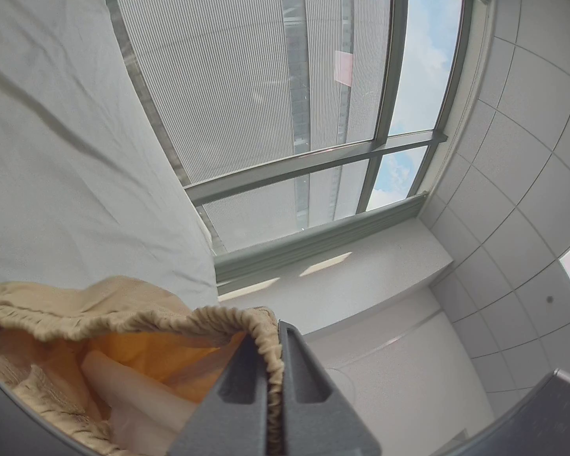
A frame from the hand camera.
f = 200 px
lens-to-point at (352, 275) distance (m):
2.2
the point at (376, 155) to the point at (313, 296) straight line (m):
1.5
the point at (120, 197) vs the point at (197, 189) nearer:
point at (120, 197)
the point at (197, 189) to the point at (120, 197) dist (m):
0.9
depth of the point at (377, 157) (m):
1.7
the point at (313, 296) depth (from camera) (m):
2.1
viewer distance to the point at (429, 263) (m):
2.2
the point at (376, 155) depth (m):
1.6
